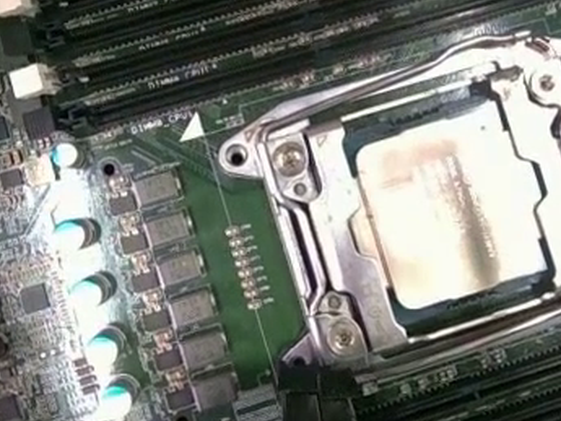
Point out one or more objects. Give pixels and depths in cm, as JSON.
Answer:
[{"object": "cpu", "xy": [459, 210], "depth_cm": 16.3}]

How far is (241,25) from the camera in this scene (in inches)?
6.54

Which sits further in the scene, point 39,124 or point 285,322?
point 285,322

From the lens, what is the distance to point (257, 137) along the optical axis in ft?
0.547

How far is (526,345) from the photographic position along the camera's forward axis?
172 millimetres

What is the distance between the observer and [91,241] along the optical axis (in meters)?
0.165

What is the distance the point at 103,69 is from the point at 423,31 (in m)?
0.085

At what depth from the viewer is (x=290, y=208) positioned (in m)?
0.165

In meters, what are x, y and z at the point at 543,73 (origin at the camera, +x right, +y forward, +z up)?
(0.069, 0.166, 0.036)

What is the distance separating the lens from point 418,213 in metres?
0.163

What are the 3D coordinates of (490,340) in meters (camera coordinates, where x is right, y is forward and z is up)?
(0.054, 0.170, -0.033)

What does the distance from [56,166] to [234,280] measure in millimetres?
55

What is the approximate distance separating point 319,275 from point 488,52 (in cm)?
7.4

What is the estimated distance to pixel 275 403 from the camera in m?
0.169

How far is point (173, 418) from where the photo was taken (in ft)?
0.554

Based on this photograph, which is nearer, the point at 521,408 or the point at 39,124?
the point at 39,124
